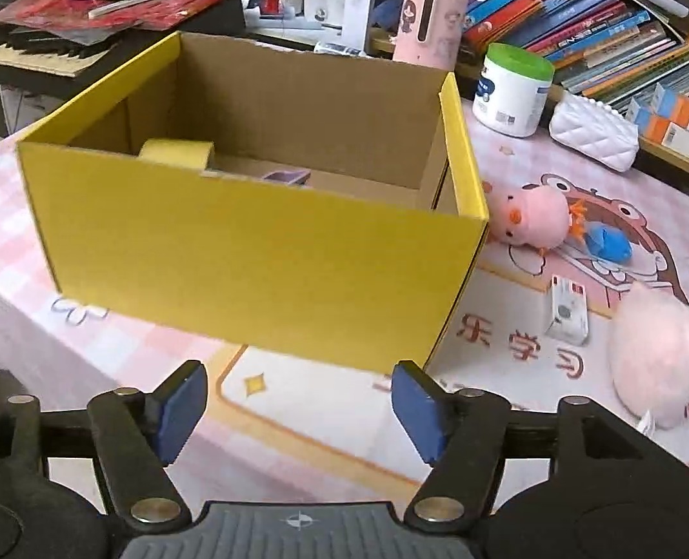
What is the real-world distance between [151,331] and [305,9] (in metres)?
0.781

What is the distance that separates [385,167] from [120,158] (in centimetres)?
26.6

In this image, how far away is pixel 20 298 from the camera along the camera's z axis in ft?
0.896

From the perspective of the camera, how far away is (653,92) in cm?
57.9

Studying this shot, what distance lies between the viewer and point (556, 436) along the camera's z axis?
8.0 centimetres

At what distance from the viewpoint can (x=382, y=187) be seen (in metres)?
0.429

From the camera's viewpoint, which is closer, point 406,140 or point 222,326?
point 222,326

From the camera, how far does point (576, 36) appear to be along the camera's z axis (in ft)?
1.968

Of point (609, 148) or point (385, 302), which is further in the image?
point (609, 148)

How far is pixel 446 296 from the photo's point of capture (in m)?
0.233

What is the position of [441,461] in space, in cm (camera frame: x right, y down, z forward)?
(1.6, 2.9, 7.2)

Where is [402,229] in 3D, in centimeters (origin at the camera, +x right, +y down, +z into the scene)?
(2.5, -2.2, 21.0)

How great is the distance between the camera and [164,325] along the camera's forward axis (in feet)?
0.925

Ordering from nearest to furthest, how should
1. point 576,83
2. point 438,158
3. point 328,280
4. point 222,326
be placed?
point 328,280, point 222,326, point 438,158, point 576,83

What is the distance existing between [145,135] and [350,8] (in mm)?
439

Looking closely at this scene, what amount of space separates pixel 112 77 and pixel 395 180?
25.7cm

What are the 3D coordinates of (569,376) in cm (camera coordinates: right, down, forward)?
(15.7, 6.8, 30.3)

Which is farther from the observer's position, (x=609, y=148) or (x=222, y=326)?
(x=609, y=148)

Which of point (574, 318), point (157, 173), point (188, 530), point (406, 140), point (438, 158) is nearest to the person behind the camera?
point (188, 530)

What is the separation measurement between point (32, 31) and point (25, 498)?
78.1 cm

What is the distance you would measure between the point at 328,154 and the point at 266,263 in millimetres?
216

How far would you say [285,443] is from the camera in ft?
0.794

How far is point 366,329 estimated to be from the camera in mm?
257
